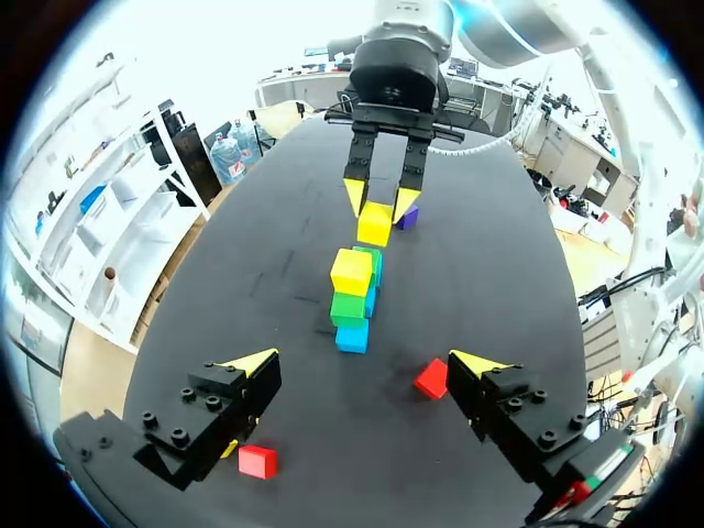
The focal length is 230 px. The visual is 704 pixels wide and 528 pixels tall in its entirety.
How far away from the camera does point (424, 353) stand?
0.784 ft

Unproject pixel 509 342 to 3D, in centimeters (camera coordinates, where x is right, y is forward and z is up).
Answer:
(18.3, 23.6, -9.2)

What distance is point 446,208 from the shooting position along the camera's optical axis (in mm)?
371

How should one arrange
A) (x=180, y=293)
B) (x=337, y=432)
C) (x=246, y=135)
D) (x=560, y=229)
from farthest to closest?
(x=246, y=135) > (x=560, y=229) > (x=180, y=293) > (x=337, y=432)

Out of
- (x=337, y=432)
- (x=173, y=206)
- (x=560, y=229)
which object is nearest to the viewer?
(x=337, y=432)

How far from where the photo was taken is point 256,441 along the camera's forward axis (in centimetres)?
18.2

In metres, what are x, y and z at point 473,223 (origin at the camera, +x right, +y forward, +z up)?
(0.184, 0.349, 0.075)

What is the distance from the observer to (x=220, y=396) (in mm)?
60

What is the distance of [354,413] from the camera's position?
0.674 ft

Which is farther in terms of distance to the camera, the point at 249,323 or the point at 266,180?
the point at 266,180

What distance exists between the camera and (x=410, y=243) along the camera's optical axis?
327 millimetres

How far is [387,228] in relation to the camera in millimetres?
215

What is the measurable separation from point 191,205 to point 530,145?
10.108 ft

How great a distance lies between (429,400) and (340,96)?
6.638ft

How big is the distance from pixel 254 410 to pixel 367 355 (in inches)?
7.06

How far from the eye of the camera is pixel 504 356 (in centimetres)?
22.7

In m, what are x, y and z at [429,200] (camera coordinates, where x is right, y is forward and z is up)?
(0.117, 0.381, 0.120)

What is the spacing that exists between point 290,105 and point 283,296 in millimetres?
1478

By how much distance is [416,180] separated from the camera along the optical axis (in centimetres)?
19.8

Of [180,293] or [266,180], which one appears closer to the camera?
[180,293]

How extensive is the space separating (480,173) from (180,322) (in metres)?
0.637

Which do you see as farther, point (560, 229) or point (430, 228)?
point (560, 229)

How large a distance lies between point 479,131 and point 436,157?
4.682ft
